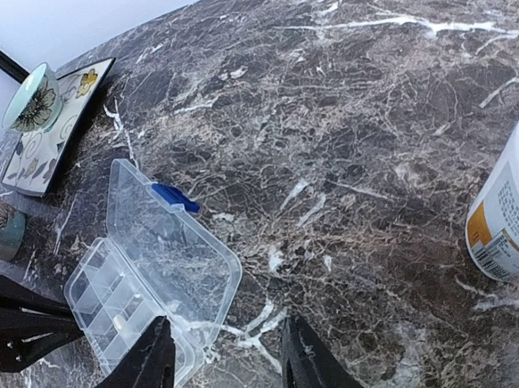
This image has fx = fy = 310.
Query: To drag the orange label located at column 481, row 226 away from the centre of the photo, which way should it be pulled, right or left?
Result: right
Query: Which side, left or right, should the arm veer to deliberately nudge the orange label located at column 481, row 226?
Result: right
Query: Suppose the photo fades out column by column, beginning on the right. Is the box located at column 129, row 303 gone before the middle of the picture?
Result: no
